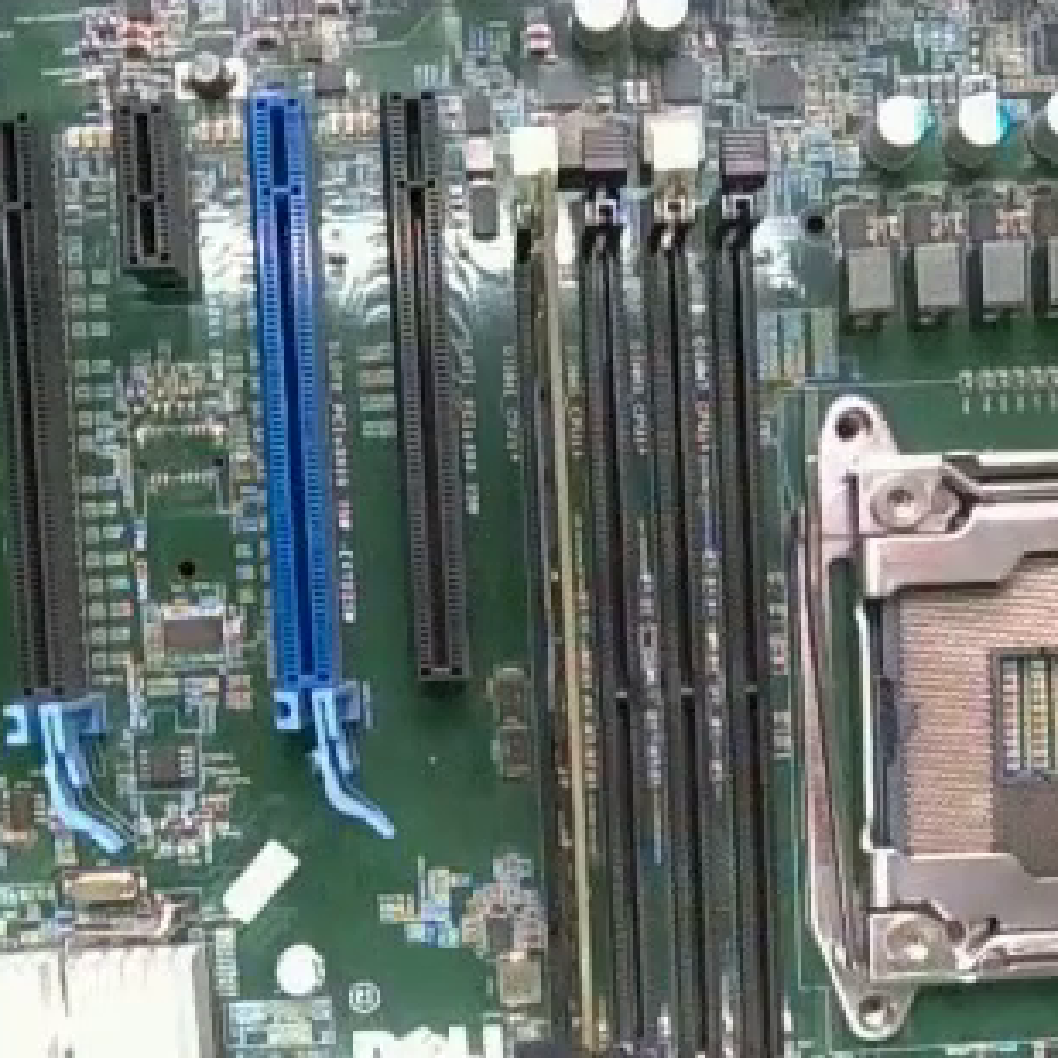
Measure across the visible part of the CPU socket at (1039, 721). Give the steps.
Physical span ≈ 8.3 cm
Edges: (1029, 453), (1049, 976)
Span in the image = √((1049 − 1029)² + (976 − 453)²) = 523 px
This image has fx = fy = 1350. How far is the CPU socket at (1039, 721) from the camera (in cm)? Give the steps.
Depth = focal length × physical span / span in the image = 1350 × 8.3 / 523 = 21.4 cm
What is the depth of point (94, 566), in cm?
21.6
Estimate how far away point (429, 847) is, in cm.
21.8
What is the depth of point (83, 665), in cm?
21.6
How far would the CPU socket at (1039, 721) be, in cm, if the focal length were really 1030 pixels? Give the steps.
Depth = focal length × physical span / span in the image = 1030 × 8.3 / 523 = 16.3 cm
